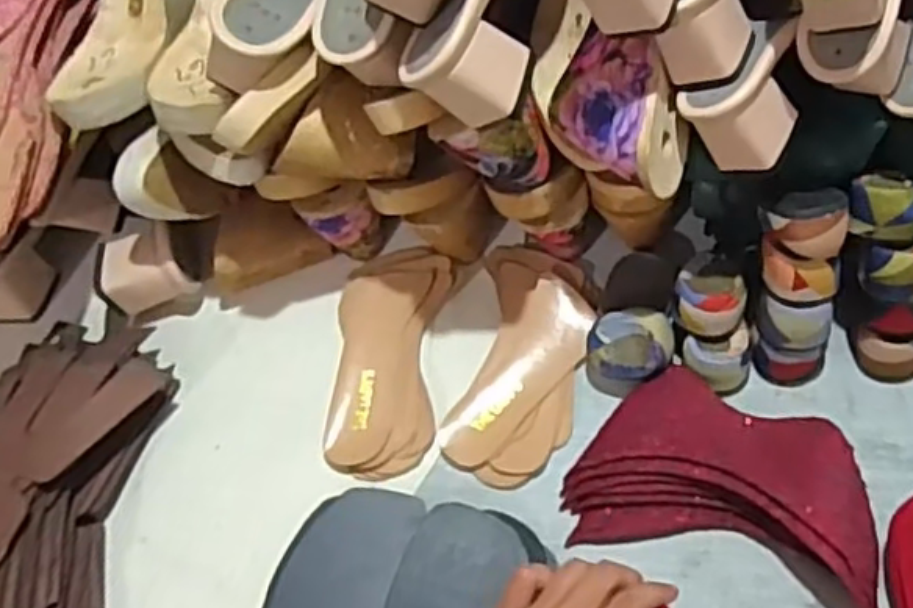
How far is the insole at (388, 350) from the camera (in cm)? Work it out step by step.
Edge pixels: (406, 249), (371, 480)
True span ≈ 17.9 cm
Span in the image = √((406 − 371)² + (480 − 249)²) = 234 px
Focal length ≈ 920 px
Distance from the camera = focal length × true span ÷ span in the image = 920 × 17.9 ÷ 234 = 70.4 cm
